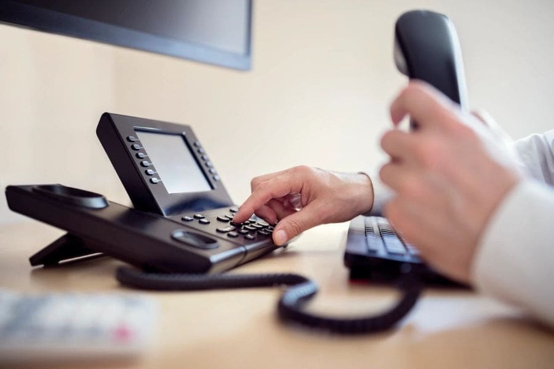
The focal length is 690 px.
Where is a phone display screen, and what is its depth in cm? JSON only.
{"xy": [173, 162], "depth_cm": 79.4}
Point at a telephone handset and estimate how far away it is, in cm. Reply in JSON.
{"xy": [431, 53], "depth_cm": 68.8}
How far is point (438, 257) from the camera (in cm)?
50.4
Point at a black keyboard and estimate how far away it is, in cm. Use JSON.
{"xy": [383, 253], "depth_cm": 62.1}
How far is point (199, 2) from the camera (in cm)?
89.6
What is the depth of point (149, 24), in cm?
81.4
